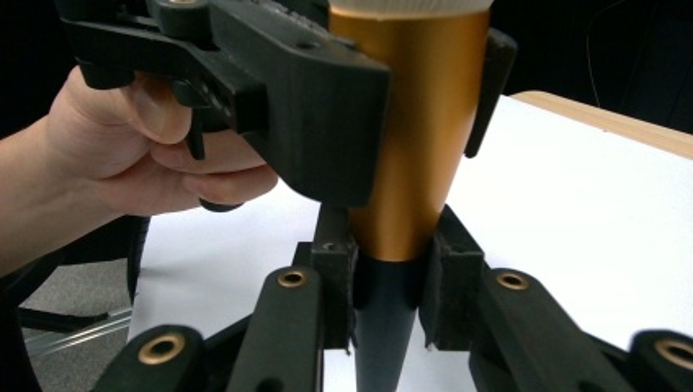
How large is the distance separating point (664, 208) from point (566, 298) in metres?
0.137

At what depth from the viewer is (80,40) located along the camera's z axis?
2.61 inches

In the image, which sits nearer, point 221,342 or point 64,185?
point 221,342

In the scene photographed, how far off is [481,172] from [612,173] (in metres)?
0.115

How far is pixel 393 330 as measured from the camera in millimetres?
91

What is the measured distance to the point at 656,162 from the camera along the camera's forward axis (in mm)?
333

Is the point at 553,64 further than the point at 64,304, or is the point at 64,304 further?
the point at 64,304

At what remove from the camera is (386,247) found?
0.075 m

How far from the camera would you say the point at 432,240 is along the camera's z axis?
0.258 ft

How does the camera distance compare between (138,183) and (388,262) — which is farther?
(138,183)

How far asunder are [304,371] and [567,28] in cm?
136.9

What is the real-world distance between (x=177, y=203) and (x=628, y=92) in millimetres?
1422

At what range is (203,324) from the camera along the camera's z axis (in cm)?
25.1

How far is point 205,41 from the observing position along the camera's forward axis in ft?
0.199

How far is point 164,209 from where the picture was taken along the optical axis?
17.7 cm

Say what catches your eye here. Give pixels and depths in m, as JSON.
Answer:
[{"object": "ferrule", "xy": [414, 129], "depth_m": 0.054}, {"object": "dark handle", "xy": [384, 325], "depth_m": 0.089}]

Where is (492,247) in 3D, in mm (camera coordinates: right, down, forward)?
(113, 40, 273)

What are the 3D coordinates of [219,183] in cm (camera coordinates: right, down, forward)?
(-5.3, -0.5, 14.9)
